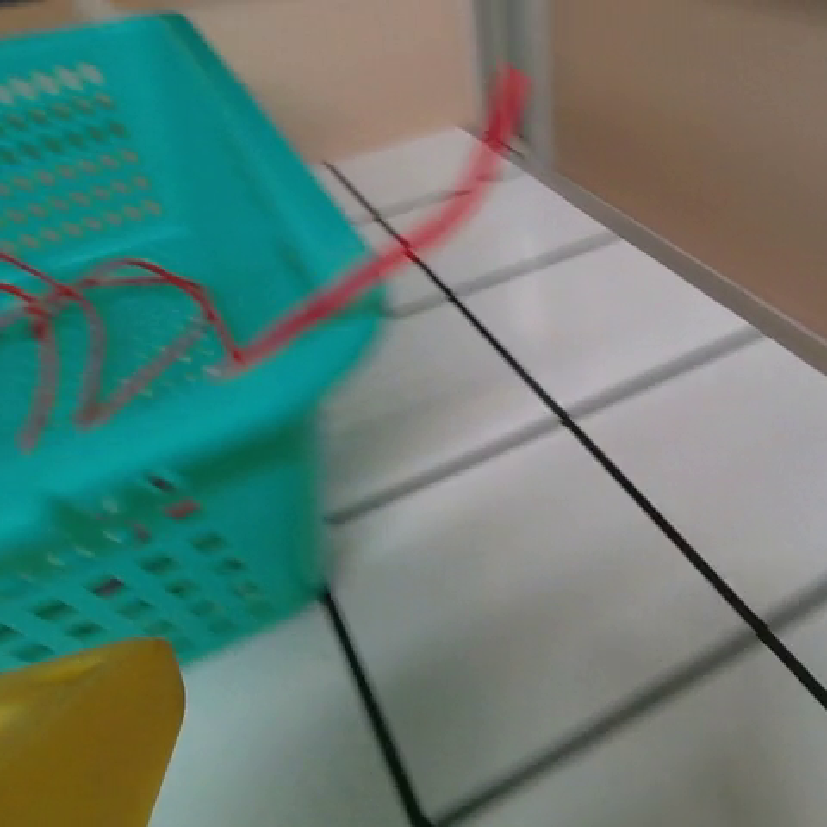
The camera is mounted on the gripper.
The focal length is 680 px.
Along the gripper's pointing direction, would the teal basket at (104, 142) lie beyond a 200 mm advance? (yes/no)
Yes.
The teal basket, left or right of the fingertips, and how much, in millimetres? Use a full sentence.
The lateral shift required before the jaws line up with the teal basket is 209 mm to the left.
